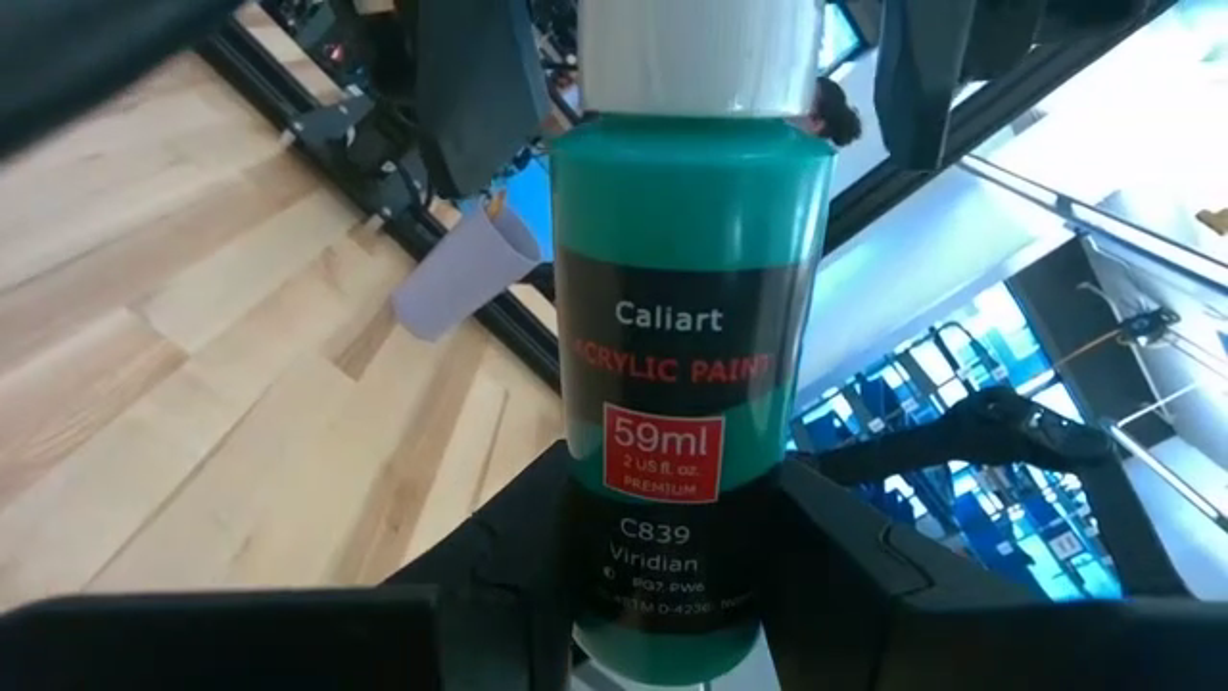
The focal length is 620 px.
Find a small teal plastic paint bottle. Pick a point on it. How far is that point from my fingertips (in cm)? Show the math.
Where the fingertips would meet: pixel (675, 460), depth ≈ 11.0 cm
Small teal plastic paint bottle: pixel (687, 179), depth ≈ 6.6 cm
Ahead = object depth − fingertip depth = 6.6 − 11.0 = -4.4 cm
Right of the fingertips ≈ -0.3 cm
Down from the fingertips ≈ -3.7 cm
Total distance = √(ahead² + right² + down²) = √((-4.4)² + (-0.3)² + (-3.7)²) = 5.8 cm
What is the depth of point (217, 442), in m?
0.352
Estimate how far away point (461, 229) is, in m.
0.532
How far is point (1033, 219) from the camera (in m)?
3.786
